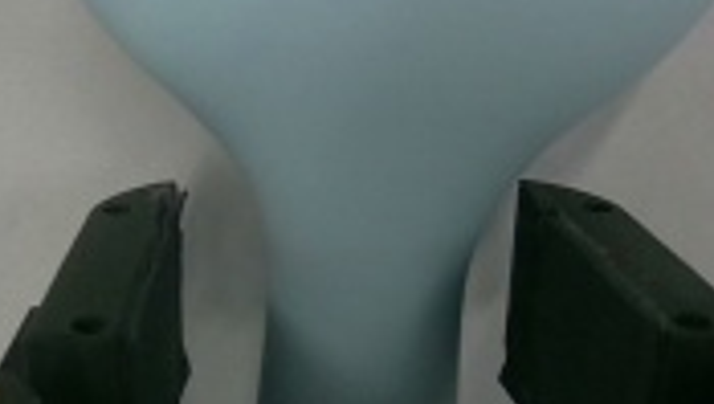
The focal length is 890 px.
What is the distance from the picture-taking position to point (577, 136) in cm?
12.6

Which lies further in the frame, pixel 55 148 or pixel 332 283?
pixel 55 148

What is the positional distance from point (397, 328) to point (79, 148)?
0.190ft

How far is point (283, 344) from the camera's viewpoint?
0.295 feet

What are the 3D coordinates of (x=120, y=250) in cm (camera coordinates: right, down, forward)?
(-2.3, 0.5, 8.4)

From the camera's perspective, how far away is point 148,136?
0.12 metres

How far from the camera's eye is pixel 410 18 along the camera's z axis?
77mm

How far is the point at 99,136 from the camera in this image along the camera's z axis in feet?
0.40

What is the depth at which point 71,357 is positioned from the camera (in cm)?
6.8

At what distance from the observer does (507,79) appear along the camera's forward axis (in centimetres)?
8.0

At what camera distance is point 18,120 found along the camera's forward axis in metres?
0.12

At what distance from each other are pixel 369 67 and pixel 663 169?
6.4cm

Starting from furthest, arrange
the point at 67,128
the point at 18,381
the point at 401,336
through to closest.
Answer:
the point at 67,128, the point at 401,336, the point at 18,381

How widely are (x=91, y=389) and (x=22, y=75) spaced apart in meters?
0.07

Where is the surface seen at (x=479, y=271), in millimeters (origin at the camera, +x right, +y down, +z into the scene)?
(15, 9, 111)

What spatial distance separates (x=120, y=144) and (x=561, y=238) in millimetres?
64

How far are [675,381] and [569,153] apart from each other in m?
0.06

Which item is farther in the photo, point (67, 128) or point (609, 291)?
point (67, 128)

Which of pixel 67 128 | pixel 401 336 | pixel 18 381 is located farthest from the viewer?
pixel 67 128

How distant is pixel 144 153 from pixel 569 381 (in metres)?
0.07

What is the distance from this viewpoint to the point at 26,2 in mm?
118

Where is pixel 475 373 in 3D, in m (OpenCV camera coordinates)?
(0.016, 0.023, 0.122)

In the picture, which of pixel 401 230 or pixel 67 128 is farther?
pixel 67 128
